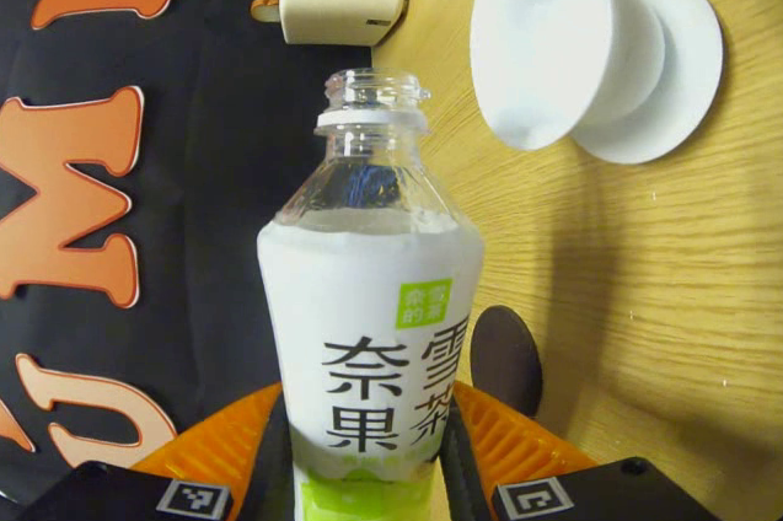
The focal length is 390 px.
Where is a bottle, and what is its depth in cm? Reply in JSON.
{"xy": [369, 243], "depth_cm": 7.9}
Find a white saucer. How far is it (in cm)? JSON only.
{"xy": [637, 137], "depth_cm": 9.5}
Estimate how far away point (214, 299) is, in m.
0.521
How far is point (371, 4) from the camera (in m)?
0.399
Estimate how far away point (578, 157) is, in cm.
15.5
